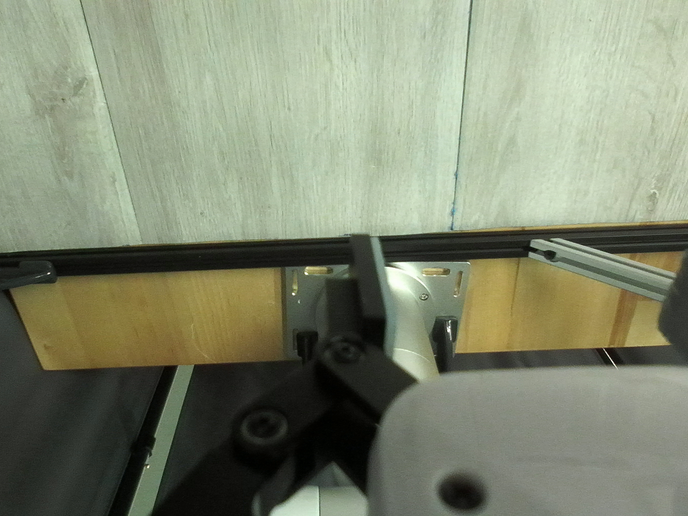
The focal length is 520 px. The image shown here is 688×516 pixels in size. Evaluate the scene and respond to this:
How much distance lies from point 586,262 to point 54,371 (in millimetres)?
592

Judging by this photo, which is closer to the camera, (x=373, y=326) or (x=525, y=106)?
(x=373, y=326)

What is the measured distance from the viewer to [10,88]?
1.396 feet

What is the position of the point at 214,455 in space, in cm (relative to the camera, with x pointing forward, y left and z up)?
(9.4, 2.4, -3.7)

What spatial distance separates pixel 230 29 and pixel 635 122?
35.6 centimetres

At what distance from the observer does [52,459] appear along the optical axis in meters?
0.562

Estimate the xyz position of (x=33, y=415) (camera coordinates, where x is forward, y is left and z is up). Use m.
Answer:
(0.551, 0.344, -0.175)

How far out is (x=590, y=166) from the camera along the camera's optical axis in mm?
485

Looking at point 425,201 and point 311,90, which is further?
point 425,201

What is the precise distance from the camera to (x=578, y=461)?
0.231 feet

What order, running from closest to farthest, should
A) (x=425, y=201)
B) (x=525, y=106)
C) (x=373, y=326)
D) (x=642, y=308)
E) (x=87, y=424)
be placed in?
(x=373, y=326) → (x=525, y=106) → (x=425, y=201) → (x=642, y=308) → (x=87, y=424)

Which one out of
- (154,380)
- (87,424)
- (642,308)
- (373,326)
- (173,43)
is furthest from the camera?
(154,380)

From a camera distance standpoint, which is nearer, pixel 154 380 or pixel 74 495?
pixel 74 495

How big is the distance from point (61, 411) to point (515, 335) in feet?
1.750

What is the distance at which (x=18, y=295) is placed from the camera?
0.533 m

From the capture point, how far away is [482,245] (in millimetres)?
508

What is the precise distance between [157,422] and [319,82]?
567 mm

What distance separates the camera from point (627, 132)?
1.542 feet

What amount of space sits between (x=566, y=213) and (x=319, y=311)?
260 mm

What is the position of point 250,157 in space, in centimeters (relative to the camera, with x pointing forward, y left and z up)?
(46.6, 8.5, 9.1)

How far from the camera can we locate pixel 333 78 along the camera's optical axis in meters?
0.435

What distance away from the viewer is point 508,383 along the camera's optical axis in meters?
0.081

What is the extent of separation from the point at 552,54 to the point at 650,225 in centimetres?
19.9
